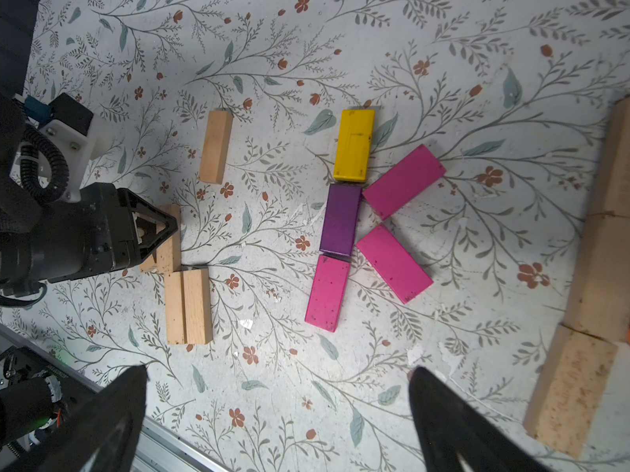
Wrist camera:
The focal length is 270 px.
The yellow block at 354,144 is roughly 29 mm across.
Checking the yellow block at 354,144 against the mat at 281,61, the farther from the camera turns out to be the mat.
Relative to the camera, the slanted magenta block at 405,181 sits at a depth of 223 mm.
